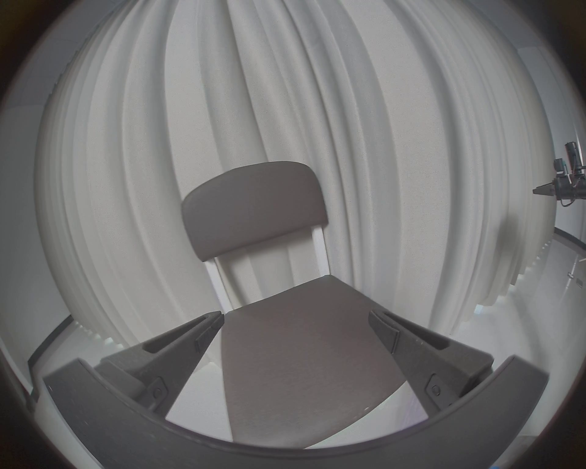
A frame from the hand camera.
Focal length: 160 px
Please determine whether the spot at 318,235 is closer to the camera than the spot at 193,328. True or false?
=> False.
how far is it the spot at 306,367 to the spot at 306,185
=> 42.3 centimetres.
Would the spot at 211,241 be more than 72 centimetres from the camera in this shot? True or false?
=> False.
Which is nearer to us in this shot, the spot at 301,259 or the spot at 306,185?
=> The spot at 306,185.
Depth of the spot at 306,367 from the viewer?
=> 22.8 centimetres.
